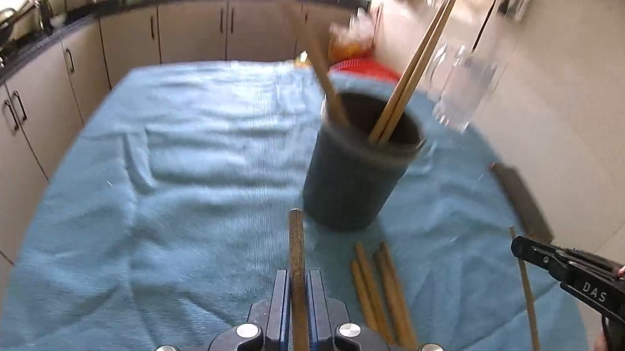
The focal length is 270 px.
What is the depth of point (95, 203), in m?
0.206
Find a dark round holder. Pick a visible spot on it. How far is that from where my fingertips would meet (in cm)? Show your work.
Where the fingertips would meet: at (298, 278), depth ≈ 13.1 cm
Dark round holder: at (352, 175), depth ≈ 18.6 cm
Ahead = object depth - fingertip depth = 18.6 - 13.1 = 5.5 cm
Right of the fingertips ≈ 3.8 cm
Down from the fingertips ≈ -5.8 cm
Distance = sqrt(ahead^2 + right^2 + down^2) = sqrt(5.5^2 + 3.8^2 + (-5.8)^2) = 8.9 cm
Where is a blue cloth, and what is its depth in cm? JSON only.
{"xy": [157, 234], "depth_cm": 20.2}
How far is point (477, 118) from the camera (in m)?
0.565
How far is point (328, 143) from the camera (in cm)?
18.5
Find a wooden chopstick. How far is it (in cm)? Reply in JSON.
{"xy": [289, 7], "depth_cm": 12.6}
